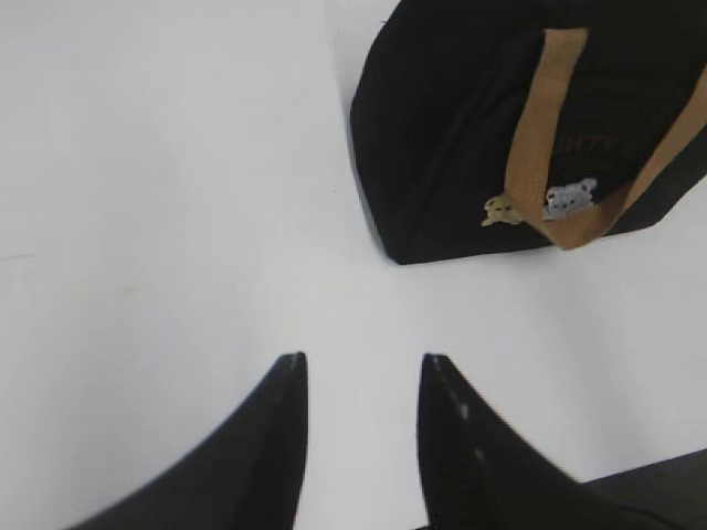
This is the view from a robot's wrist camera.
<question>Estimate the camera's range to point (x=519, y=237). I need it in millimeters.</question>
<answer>Looks like 376 millimeters.</answer>
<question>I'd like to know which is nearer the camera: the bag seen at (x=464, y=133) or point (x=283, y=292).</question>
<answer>The bag seen at (x=464, y=133) is in front.</answer>
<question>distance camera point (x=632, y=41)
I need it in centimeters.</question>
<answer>Point (x=632, y=41) sits about 25.1 centimeters away.</answer>
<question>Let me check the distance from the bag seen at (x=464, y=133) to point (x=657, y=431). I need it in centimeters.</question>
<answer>About 24.2 centimeters.</answer>
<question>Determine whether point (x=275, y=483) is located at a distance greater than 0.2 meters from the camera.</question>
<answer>no</answer>
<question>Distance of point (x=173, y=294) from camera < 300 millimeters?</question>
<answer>no</answer>
